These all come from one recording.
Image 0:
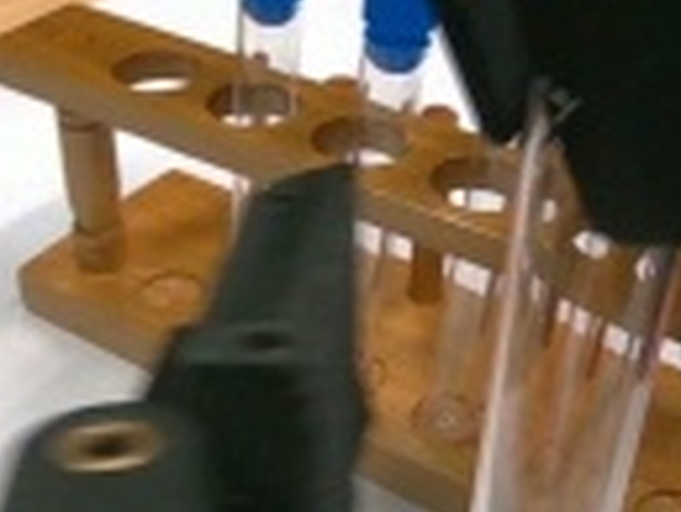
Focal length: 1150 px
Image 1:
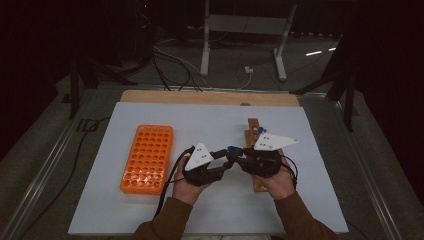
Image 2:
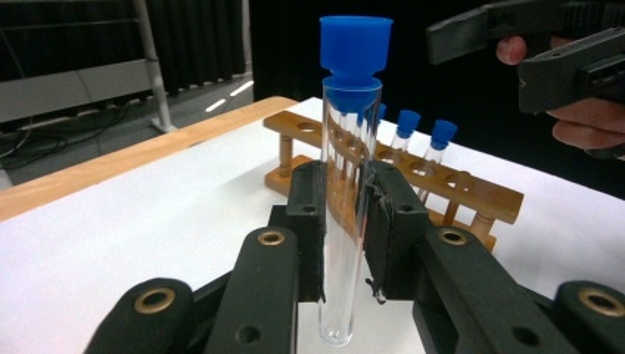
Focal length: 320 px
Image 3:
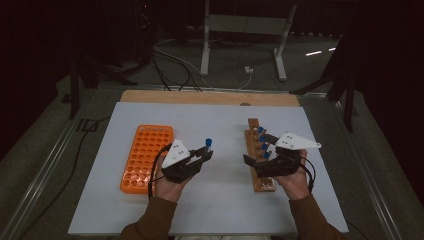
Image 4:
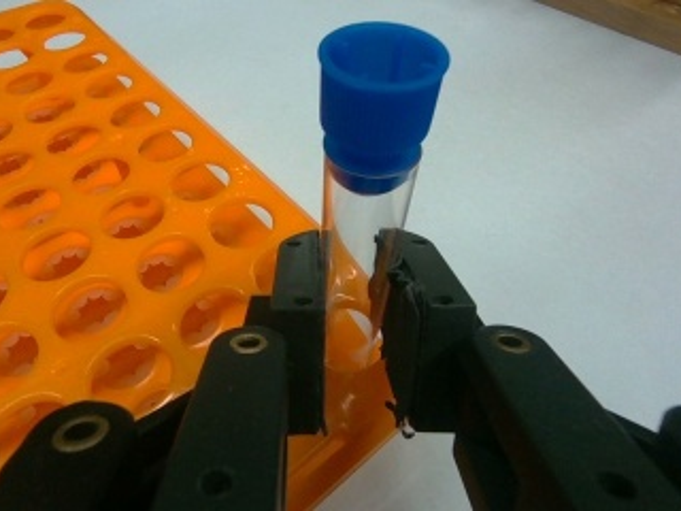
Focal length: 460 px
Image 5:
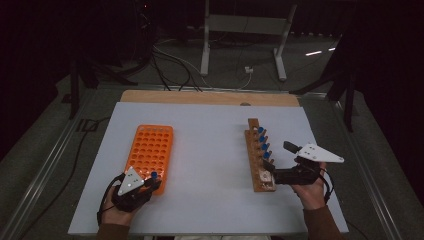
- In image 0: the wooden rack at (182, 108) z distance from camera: 26.8 centimetres
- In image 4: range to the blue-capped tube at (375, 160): 5.4 centimetres
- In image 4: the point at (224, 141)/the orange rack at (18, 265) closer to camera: the orange rack at (18, 265)
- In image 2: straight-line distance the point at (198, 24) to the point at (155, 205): 219.6 centimetres
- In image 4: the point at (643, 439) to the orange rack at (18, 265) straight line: 13.8 centimetres
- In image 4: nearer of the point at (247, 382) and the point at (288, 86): the point at (247, 382)
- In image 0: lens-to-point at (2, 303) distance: 34.7 centimetres
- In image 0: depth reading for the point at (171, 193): 36.5 centimetres
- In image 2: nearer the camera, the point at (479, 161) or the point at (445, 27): the point at (445, 27)
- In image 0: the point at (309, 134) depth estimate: 25.9 centimetres
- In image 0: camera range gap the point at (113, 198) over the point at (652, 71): 24.7 centimetres
